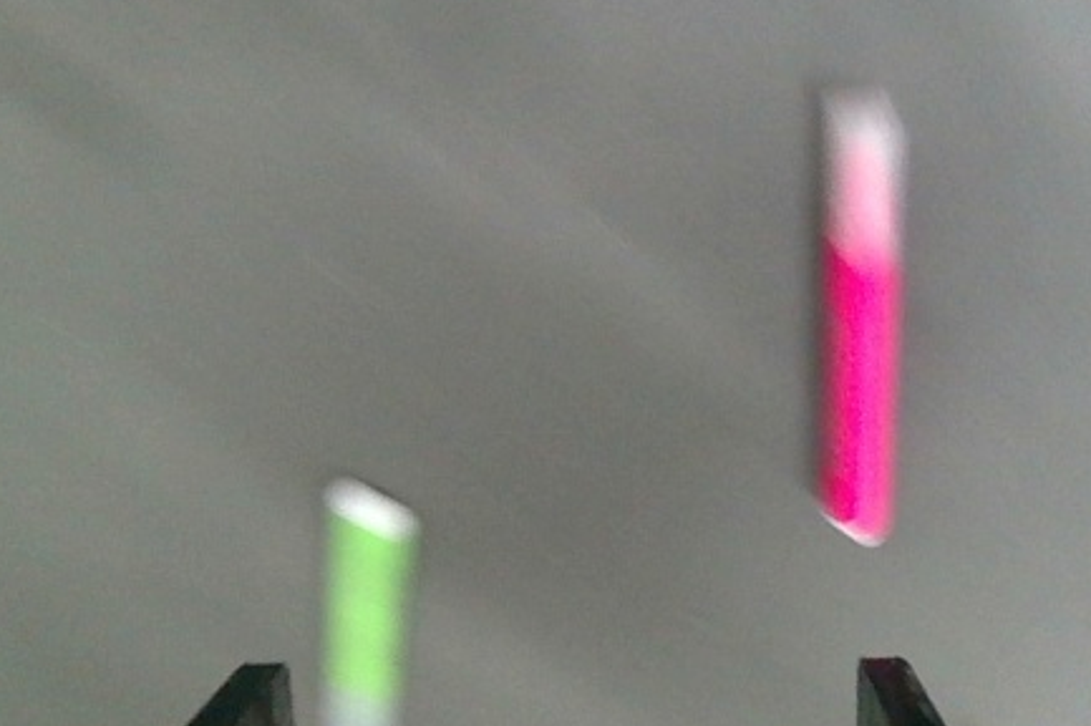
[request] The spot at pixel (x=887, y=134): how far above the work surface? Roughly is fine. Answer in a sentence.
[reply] The spot at pixel (x=887, y=134) is 0 cm above the work surface.
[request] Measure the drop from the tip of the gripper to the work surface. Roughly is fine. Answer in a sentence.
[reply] The tool tip's height over the work surface is 13 cm.
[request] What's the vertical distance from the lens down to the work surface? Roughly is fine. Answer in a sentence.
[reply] The lens's height over the work surface is 23 cm.
